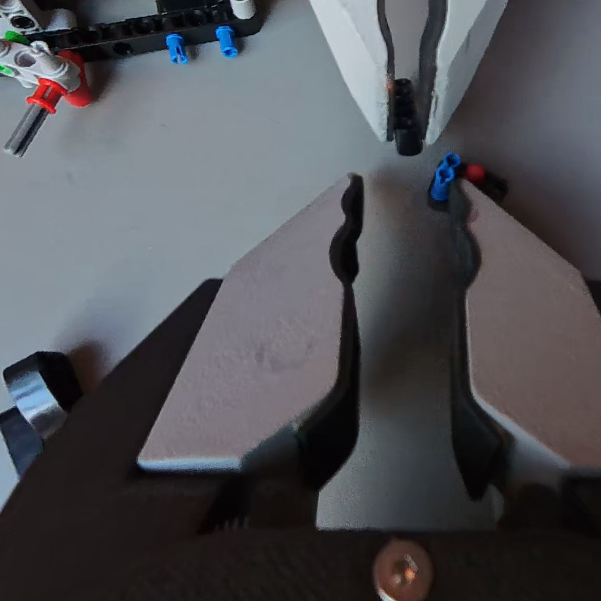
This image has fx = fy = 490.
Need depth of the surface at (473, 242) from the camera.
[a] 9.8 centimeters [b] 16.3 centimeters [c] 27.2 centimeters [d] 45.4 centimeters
a
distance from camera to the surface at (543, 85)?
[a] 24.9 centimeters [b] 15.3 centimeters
b
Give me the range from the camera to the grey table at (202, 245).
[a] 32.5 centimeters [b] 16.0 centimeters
b
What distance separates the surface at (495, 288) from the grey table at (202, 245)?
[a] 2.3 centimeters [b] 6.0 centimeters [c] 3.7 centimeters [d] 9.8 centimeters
d
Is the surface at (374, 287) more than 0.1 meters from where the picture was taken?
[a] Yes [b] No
a
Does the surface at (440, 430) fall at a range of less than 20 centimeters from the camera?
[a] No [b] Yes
b
